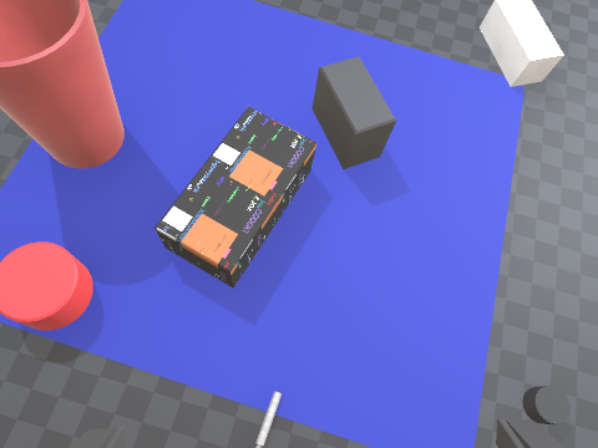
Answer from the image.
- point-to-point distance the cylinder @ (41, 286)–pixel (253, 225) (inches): 4.7
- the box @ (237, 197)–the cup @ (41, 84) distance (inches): 4.4
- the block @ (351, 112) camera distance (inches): 11.4
